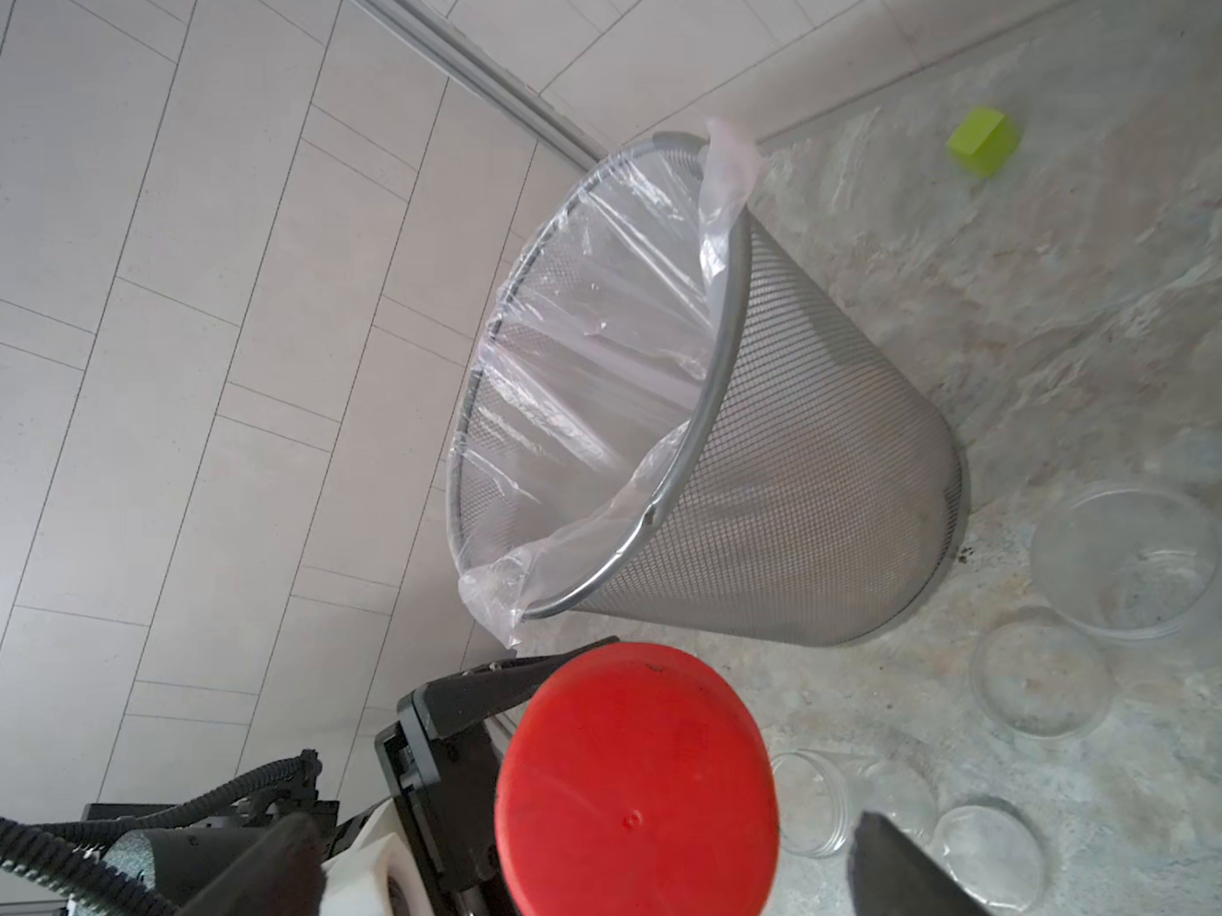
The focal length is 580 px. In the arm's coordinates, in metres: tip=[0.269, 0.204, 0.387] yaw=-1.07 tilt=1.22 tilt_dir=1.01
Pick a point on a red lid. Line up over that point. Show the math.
Red lid: at (638, 820)
Going straight down, the gripper lands at: (1167, 854)
Gap right in the picture ≈ -0.003 m
Gap up in the picture ≈ 0.004 m
Picture right, in the arm's axes = (cos(yaw), sin(yaw)) = (cos(-1.07), sin(-1.07)) = (0.480, -0.877)
Picture up, in the arm's axes = (-sin(yaw), cos(yaw)) = (0.877, 0.480)
Move = gap right × picture right + gap up × picture up = -0.003 × (0.480, -0.877) + 0.004 × (0.877, 0.480) = (0.002, 0.005) m
Target = tip + move = (0.269, 0.204) + (0.002, 0.005) = (0.271, 0.209) m
Distance to move = √(0.002² + 0.005²) = 0.005 m
Lined up already (within 0.02 m)? 0.005 < 0.02, so yes
